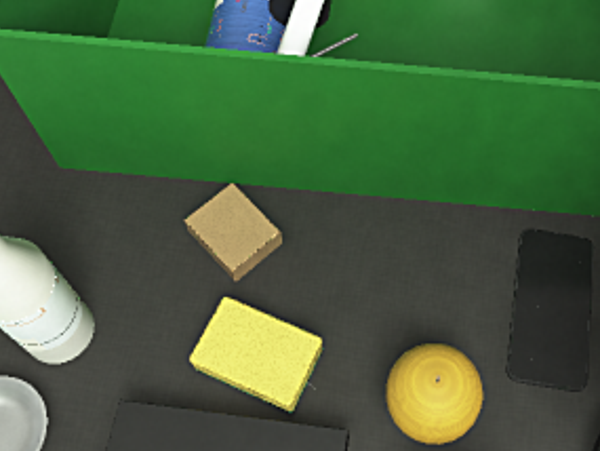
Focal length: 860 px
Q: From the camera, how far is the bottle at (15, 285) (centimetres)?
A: I'd say 67.0 cm.
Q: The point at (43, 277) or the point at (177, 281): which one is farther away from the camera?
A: The point at (177, 281) is further.
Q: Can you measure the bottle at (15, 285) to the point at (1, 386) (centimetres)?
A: My estimate is 15.7 cm.
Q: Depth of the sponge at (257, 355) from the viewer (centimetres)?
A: It's about 76.3 cm away.
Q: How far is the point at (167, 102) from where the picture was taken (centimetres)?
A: Looks like 74.4 cm.
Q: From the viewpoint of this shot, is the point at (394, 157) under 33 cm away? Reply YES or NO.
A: NO
